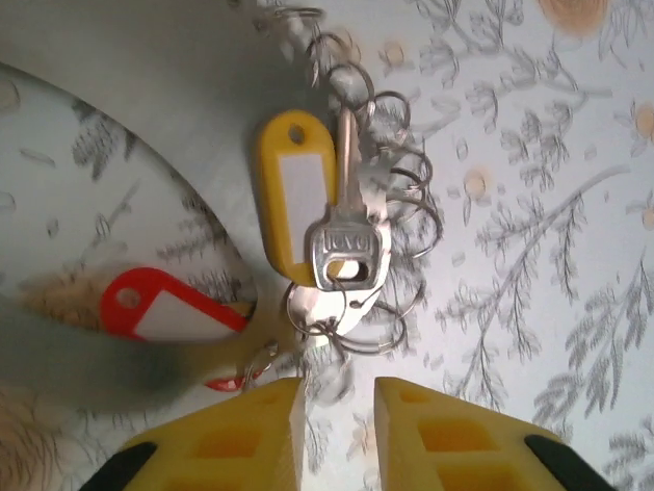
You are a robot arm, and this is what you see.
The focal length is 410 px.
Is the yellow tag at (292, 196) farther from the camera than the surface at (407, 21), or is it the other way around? the surface at (407, 21)
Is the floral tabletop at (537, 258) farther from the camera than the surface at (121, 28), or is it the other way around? the floral tabletop at (537, 258)
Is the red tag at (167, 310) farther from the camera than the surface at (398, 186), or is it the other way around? the surface at (398, 186)
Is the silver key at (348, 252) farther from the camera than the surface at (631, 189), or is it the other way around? the surface at (631, 189)
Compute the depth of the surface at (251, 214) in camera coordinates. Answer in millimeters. approx. 121mm
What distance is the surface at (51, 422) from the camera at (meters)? approx. 0.110m
